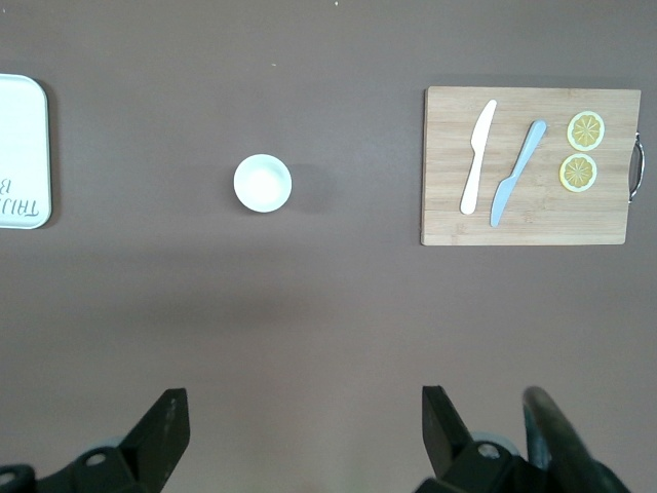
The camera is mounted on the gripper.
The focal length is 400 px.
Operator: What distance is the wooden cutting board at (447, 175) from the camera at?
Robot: around 60.2 centimeters
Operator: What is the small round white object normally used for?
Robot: It looks like a small bowl or cup, normally used to hold small portions of food, sauce or drink.
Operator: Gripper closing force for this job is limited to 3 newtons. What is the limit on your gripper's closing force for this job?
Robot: My gripper's closing force is limited to 3 newtons.
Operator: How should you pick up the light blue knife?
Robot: I should grip it gently by its handle, keeping the blade pointed away from people and clear of the items beside it.
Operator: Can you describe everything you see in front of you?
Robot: I see a grey-brown surface with a wooden board on the right, holding two knives and two yellow citrus slices. A small round white dish sits near the middle, and a white tray-like object with lettering is partly in view at the left edge. Dark gripper parts show along the bottom.
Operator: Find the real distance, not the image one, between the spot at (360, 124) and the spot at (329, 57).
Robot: around 10.9 centimeters
